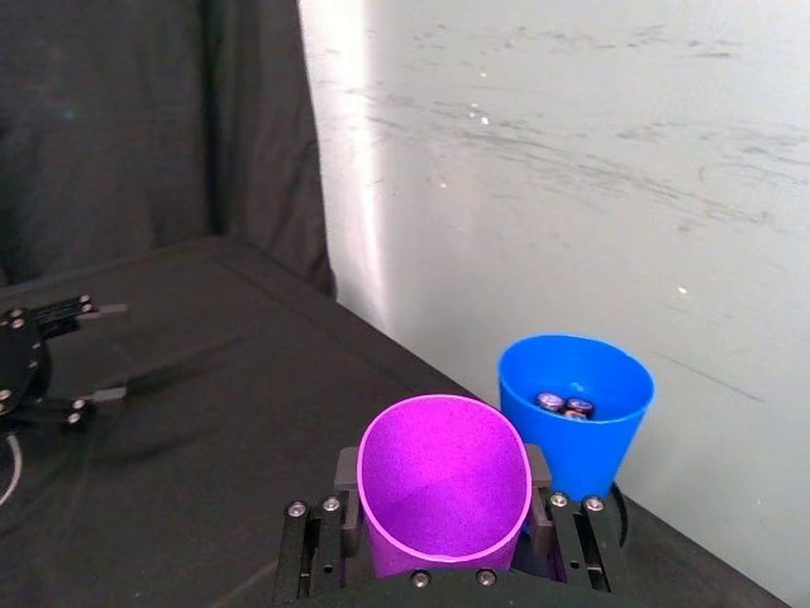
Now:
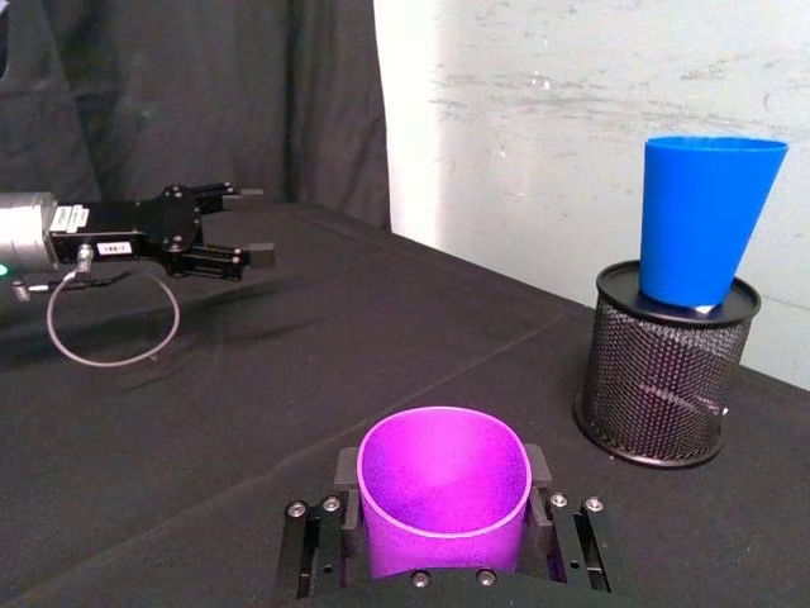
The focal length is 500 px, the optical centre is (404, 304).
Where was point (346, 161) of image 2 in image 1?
[277, 188]
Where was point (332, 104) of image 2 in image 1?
[259, 128]
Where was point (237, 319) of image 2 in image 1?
[114, 430]
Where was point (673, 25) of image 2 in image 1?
[610, 78]
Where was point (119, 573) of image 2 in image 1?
out of view
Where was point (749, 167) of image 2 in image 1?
[600, 438]
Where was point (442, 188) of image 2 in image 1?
[385, 210]
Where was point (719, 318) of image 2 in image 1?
hidden
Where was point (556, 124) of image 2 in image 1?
[494, 163]
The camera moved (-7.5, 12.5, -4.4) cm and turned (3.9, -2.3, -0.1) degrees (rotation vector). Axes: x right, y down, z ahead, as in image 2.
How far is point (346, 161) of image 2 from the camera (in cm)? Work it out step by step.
Same point in image 1: (277, 188)
Lens distortion: small
Corrected for the turn = (277, 188) rotated by (-3.9, 2.3, 0.1) degrees = (300, 224)
Shift in y = 224 - 161 = 63 px
Pixels from centre = 224 - 304 = -80 px
Depth = (focal length * move down - pixels from centre * move ahead) / shift = (500 * 12.5 - (-80) * (-4.4)) / 63 = (6250 - 352) / 63 = 5898 / 63 = 93.6 cm
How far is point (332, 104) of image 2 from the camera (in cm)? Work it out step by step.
Same point in image 1: (259, 128)
Lens distortion: small
Corrected for the turn = (259, 128) rotated by (-3.9, 2.3, 0.1) degrees = (284, 167)
Shift in y = 167 - 104 = 63 px
Pixels from centre = 167 - 304 = -137 px
Depth = (focal length * move down - pixels from centre * move ahead) / shift = (500 * 12.5 - (-137) * (-4.4)) / 63 = (6250 - 602.8) / 63 = 5647.2 / 63 = 89.6 cm
